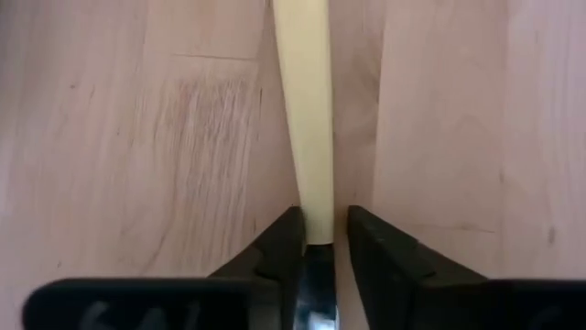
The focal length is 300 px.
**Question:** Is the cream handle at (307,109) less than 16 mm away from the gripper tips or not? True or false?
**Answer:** False

